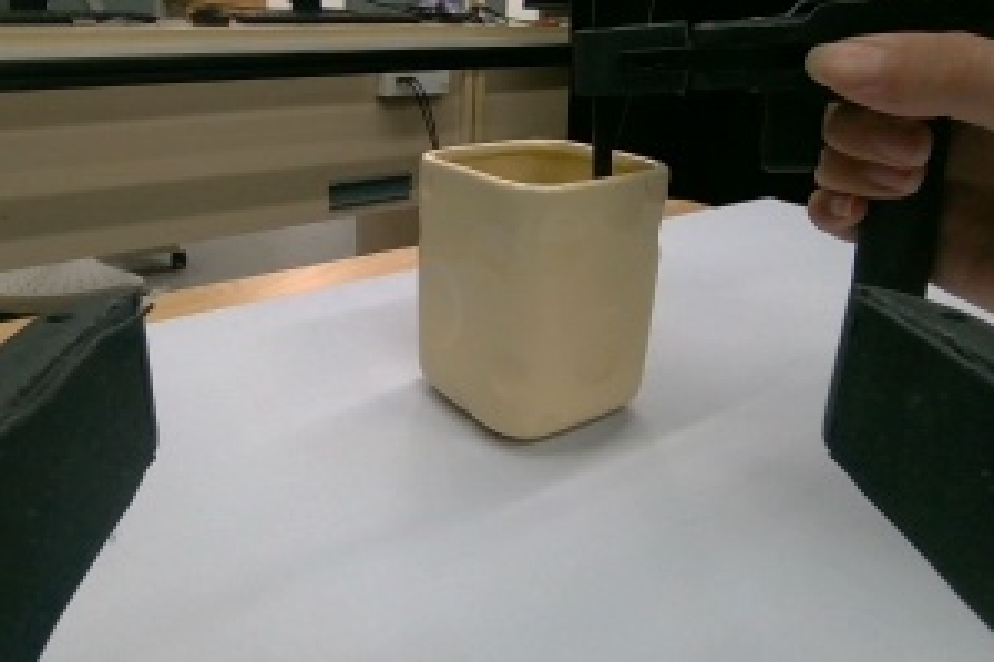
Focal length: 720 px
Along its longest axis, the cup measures 13.6 cm.
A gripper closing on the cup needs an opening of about 9.7 cm.
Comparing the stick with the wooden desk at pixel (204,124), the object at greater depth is the wooden desk.
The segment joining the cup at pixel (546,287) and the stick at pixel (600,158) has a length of 6.2 cm.
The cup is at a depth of 26.7 cm.
